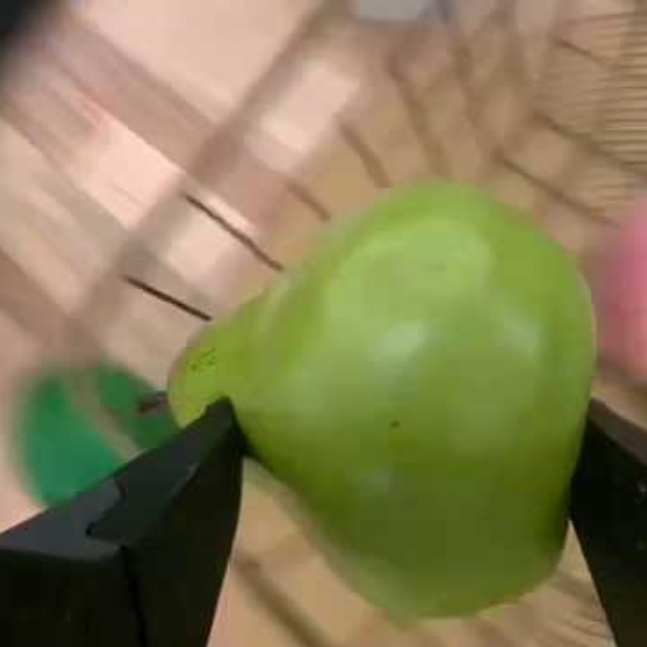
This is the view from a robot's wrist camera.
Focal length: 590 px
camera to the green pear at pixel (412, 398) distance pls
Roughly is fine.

8 cm

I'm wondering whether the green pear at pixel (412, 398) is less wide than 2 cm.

No

